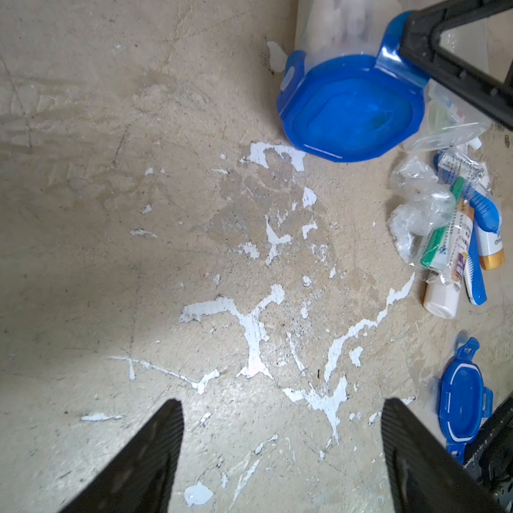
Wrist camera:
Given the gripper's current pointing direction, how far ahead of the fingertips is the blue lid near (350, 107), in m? 0.12 metres.
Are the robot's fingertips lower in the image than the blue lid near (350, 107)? Yes.
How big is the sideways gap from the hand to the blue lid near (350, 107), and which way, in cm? Right: 4 centimetres.
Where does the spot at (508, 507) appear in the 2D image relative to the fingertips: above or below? Below.
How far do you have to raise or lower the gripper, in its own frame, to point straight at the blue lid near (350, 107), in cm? Up: 8 centimetres.
